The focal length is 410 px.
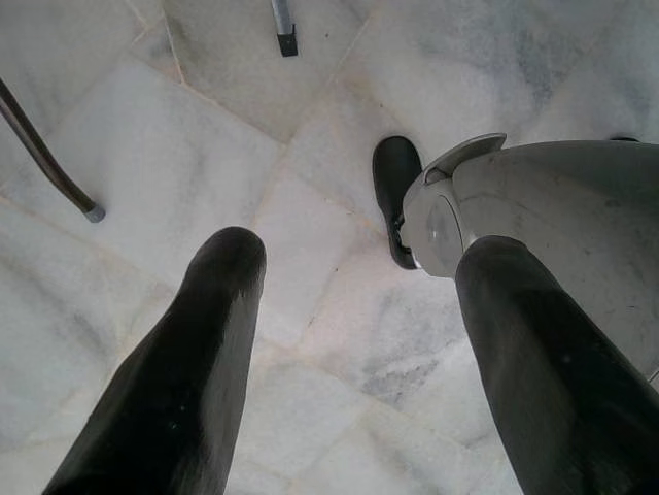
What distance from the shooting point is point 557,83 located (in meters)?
0.552

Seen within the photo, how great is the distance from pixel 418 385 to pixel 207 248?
63.7cm

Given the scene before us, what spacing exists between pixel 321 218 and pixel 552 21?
397 mm

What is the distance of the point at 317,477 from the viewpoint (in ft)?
2.376

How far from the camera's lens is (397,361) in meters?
0.656

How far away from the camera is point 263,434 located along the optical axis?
2.300 ft

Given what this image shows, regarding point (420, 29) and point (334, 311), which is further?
point (334, 311)

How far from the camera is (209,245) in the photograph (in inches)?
3.72

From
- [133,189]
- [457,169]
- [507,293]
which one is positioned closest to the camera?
[507,293]

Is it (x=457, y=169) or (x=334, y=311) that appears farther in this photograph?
(x=334, y=311)

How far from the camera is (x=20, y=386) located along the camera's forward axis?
696 mm

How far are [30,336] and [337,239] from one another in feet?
1.727

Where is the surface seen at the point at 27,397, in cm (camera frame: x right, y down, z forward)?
(-51.6, 25.4, 70.2)

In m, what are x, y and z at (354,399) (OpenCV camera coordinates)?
(0.041, 0.247, 0.678)

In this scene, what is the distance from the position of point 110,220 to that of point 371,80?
42.8 centimetres

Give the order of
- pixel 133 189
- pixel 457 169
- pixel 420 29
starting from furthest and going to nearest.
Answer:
pixel 133 189
pixel 420 29
pixel 457 169

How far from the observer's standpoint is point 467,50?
545 mm

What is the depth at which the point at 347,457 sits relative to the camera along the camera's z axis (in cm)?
71.0

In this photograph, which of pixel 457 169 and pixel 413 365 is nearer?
pixel 457 169

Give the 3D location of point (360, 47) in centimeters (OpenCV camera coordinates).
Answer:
(4.1, -26.6, 54.8)

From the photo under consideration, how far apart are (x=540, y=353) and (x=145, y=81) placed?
24.80 inches

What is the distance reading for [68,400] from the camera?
27.65 inches

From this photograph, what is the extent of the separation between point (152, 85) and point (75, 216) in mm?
228
